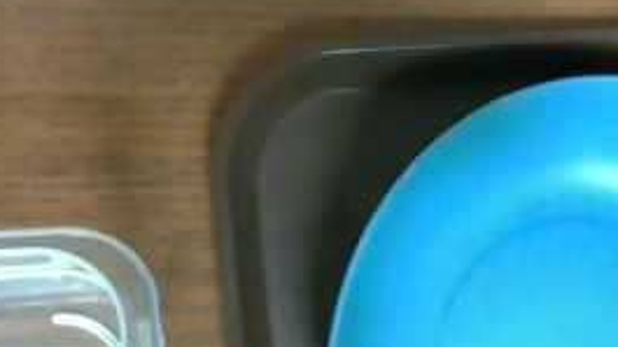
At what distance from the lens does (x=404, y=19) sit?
29.6 centimetres

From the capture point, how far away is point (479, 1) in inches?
11.81

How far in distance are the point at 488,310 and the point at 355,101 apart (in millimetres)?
92

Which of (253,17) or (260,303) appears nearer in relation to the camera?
(260,303)

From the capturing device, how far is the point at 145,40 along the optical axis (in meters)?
0.285

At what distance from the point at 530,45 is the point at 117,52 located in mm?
156

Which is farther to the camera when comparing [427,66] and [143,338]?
[427,66]

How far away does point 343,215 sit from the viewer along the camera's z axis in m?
0.277

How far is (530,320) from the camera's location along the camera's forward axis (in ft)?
0.896

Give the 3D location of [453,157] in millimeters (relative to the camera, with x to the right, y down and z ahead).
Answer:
(50, -6, 256)

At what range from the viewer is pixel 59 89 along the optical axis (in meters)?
0.279

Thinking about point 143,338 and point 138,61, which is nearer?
point 143,338

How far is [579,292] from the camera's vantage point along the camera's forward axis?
27.7 centimetres

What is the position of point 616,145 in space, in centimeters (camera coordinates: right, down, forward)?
(11.6, -1.1, 27.1)

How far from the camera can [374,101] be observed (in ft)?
0.936

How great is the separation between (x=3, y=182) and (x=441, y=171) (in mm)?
146

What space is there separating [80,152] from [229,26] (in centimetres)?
6.9

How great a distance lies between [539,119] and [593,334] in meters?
0.085

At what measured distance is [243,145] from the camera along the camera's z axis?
0.278 meters

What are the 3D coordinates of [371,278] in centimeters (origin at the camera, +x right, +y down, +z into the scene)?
(2.1, 3.4, 24.8)

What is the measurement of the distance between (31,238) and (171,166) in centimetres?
5.0
